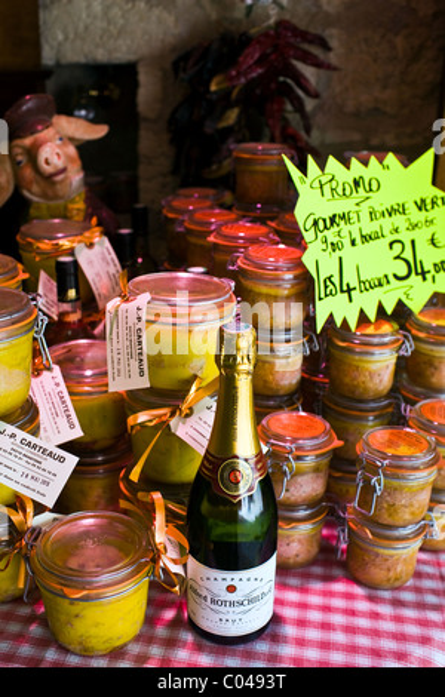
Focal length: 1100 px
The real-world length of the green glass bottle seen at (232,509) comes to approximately 31 centimetres.
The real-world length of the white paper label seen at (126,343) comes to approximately 9 centimetres.
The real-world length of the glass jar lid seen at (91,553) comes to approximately 11 centimetres.
